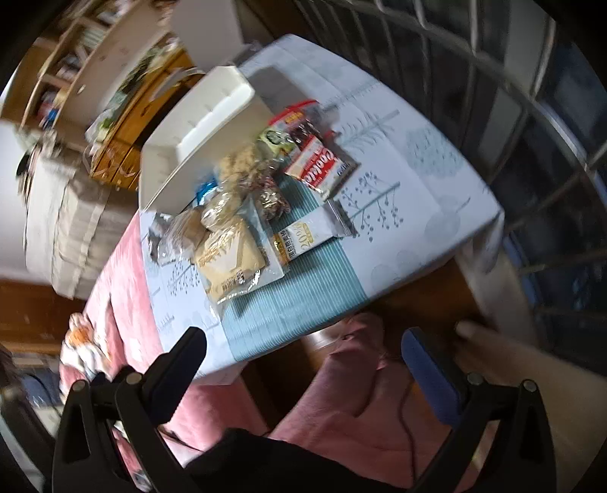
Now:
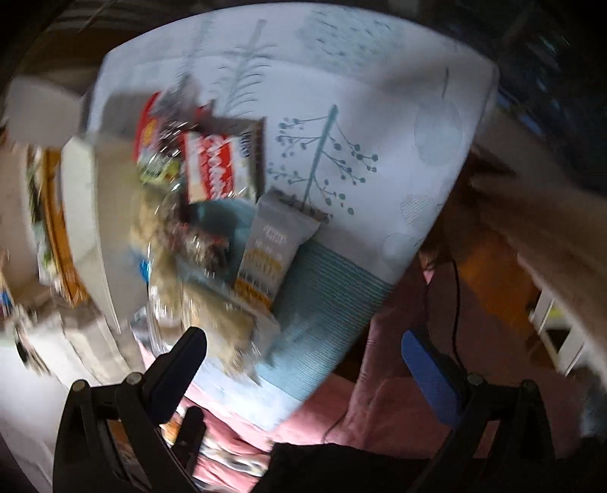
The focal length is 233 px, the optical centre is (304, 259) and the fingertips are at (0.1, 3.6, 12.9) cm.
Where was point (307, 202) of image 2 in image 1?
[351, 220]
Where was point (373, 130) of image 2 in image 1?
[410, 206]
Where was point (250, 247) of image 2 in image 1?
[303, 220]
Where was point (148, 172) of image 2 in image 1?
[268, 136]
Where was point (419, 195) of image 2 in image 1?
[412, 252]
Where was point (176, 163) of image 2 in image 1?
[292, 146]
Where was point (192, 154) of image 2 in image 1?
[308, 150]
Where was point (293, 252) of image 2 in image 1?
[325, 238]
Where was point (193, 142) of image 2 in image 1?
[315, 145]
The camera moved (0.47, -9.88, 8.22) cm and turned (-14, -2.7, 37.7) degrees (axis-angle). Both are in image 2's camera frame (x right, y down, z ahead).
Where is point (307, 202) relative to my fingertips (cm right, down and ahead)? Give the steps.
Match in image 1: (351, 220)
Lens distortion: small
Without the rotation = (351, 220) rotated by (14, 2.7, -37.7) degrees = (310, 134)
Parallax in y = 134 - 202 = -68 px
Pixels from centre = 134 - 259 = -125 px
Depth = (focal length · move down - pixels from centre · move ahead) / parallax = (233 · (-9.88) - (-125) · 8.22) / (-68) = (-2302.04 - (-1027.5)) / (-68) = -1274.54 / (-68) = 18.7 cm
Right of the camera = (x - centre x) · depth / focal length = (307 - 304) · 18.7 / 233 = 0.2 cm
Down from the camera = (y - centre y) · depth / focal length = (202 - 259) · 18.7 / 233 = -4.6 cm
Offset = (right, down, depth) - fingertips = (0.2, -4.6, 18.7) - (0.1, 3.6, 12.9) = (0.1, -8.2, 5.8) cm
Between the fingers? no
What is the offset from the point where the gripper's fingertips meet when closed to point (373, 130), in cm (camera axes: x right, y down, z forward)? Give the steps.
Match in image 1: (410, 206)
Lens distortion: noticeable, but triangulation still works here
Without the rotation = (410, 206) rotated by (14, 2.7, -37.7) degrees = (354, 75)
Parallax in y = 75 - 130 = -55 px
Pixels from centre = 75 - 259 = -184 px
Depth = (focal length · move down - pixels from centre · move ahead) / parallax = (233 · (-9.88) - (-184) · 8.22) / (-55) = (-2302.04 - (-1512.48)) / (-55) = -789.56 / (-55) = 14.4 cm
Right of the camera ≈ 5.0 cm
Down from the camera ≈ -9.4 cm
Offset = (right, down, depth) - fingertips = (5.0, -9.4, 14.4) - (0.1, 3.6, 12.9) = (4.9, -13.0, 1.5) cm
Between the fingers? no
